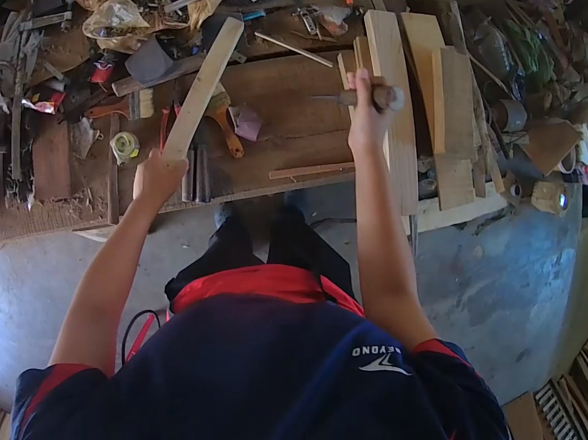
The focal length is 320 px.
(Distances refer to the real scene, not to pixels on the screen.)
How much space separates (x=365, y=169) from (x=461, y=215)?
1321 millimetres

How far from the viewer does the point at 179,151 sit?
0.559 metres

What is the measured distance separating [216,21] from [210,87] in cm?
17.8

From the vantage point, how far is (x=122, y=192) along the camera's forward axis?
70.1 cm

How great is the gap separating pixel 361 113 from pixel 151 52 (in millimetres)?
505

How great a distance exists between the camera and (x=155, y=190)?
512 mm

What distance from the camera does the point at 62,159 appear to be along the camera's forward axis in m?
0.645

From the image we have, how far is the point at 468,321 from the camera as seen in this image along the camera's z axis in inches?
63.33

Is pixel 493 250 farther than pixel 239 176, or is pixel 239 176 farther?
pixel 493 250

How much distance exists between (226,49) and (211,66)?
53 millimetres

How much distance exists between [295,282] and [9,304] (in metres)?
1.896

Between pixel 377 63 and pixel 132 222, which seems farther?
pixel 377 63

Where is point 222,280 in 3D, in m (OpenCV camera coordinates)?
(-0.112, 0.097, 0.496)

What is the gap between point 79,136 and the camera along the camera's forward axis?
2.173 feet

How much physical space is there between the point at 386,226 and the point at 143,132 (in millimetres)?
580

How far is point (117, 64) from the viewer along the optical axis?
24.38 inches

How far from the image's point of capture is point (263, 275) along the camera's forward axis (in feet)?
1.644

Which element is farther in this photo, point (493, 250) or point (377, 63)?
point (493, 250)

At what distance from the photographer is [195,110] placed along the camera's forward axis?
1.870ft

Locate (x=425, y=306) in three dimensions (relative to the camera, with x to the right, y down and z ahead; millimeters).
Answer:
(711, 454, 1561)

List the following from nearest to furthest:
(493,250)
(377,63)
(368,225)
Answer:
1. (368,225)
2. (377,63)
3. (493,250)

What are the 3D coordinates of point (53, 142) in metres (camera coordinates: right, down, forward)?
(-0.608, -0.202, 0.636)

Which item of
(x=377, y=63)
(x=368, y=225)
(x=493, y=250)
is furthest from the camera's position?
(x=493, y=250)
